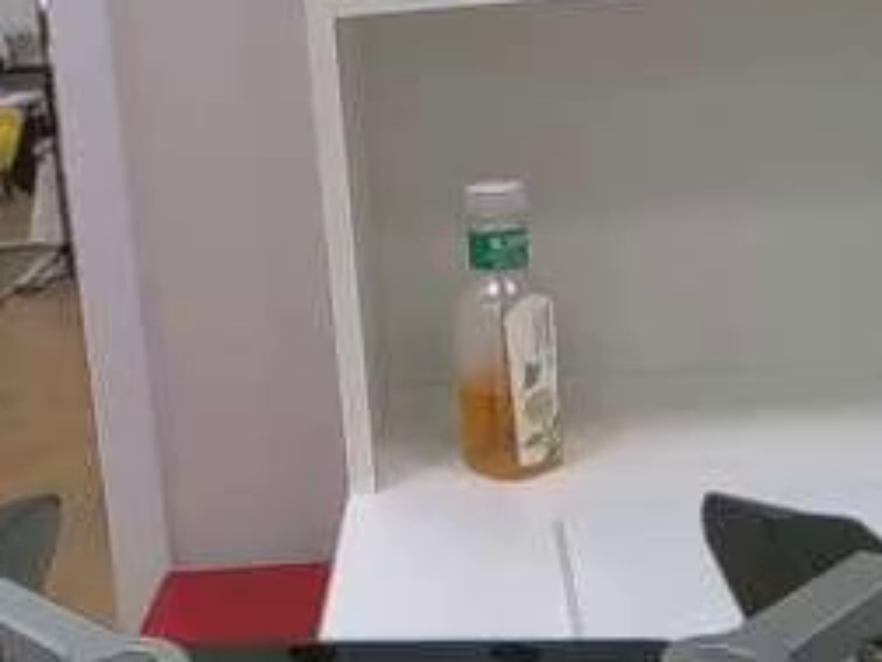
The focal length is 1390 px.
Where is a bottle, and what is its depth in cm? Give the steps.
Location: (505, 327)
Opposite edges: (498, 182), (511, 476)
Size in the image = sqrt((511 - 498)**2 + (476 - 182)**2) = 294 px
Real size ~ 20.0 cm
Depth = focal length * real size / size in the image = 1390 * 20.0 / 294 = 94.6 cm
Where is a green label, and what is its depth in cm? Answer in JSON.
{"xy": [498, 253], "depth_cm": 93.1}
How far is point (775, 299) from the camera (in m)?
1.129
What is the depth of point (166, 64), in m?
1.153
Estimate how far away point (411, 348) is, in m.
1.166
